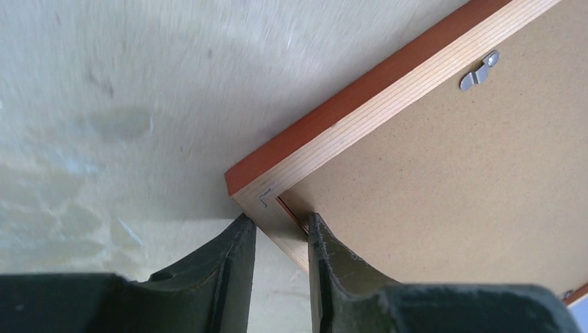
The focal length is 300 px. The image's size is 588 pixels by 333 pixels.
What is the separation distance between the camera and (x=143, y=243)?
0.461 feet

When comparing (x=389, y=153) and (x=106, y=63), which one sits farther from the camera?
(x=389, y=153)

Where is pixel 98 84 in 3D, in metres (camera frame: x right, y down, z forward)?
(-0.069, -0.029, 0.101)

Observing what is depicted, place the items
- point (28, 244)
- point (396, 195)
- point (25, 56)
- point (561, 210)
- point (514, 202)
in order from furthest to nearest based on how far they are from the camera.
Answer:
point (561, 210), point (514, 202), point (396, 195), point (28, 244), point (25, 56)

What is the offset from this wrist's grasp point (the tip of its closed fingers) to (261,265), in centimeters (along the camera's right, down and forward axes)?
(-1.4, 3.2, 2.6)

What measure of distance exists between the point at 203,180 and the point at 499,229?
221mm

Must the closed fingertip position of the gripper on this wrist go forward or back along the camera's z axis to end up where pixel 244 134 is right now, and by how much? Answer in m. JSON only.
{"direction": "back", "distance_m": 0.021}

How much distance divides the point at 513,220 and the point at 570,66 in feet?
0.39

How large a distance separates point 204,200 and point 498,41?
0.15 meters

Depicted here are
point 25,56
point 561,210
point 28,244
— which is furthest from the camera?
point 561,210

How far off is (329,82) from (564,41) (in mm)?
123

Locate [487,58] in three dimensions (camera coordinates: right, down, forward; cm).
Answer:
(8.9, -5.2, 13.8)

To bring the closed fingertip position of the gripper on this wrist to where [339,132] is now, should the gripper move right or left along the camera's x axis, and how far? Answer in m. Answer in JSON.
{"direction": "right", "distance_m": 0.025}

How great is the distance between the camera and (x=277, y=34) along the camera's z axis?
0.364ft

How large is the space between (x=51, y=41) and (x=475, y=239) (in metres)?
0.26

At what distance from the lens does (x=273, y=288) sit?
18.9cm

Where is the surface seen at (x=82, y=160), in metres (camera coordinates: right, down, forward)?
(-0.082, -0.003, 0.112)

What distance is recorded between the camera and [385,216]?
6.88 inches

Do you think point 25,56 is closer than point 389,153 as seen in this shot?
Yes

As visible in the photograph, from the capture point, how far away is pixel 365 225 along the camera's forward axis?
0.17 metres

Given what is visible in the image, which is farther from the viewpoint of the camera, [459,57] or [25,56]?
[459,57]

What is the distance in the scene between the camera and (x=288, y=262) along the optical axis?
180 mm

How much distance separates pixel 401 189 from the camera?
6.55 inches

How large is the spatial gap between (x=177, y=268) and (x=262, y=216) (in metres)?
0.06

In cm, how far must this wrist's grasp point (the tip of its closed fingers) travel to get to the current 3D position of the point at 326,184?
2.7

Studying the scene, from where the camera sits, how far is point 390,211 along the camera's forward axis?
0.17m

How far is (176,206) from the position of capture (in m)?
0.14
